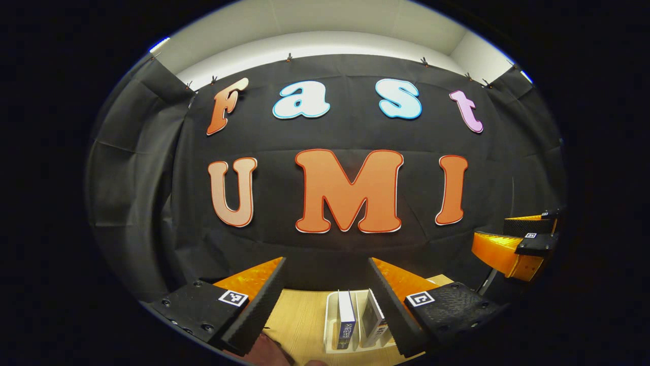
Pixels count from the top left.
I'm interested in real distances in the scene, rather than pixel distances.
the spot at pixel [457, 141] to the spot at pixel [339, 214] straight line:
57.0cm
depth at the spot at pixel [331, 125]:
57.6cm
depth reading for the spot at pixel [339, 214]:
55.2cm
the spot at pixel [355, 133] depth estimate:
56.7cm
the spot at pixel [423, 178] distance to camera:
50.5cm
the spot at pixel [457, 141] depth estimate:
45.4cm
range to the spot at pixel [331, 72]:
59.1cm
